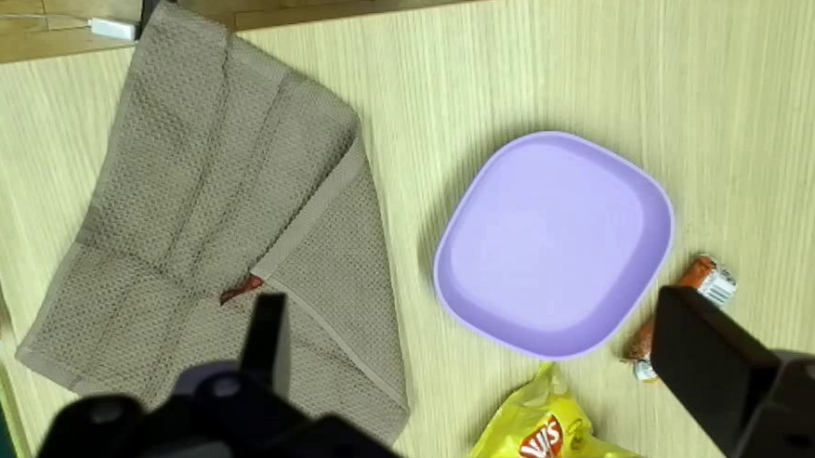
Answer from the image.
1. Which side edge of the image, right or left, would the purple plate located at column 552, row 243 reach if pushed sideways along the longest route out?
left
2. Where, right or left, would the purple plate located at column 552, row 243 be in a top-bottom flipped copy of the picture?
right
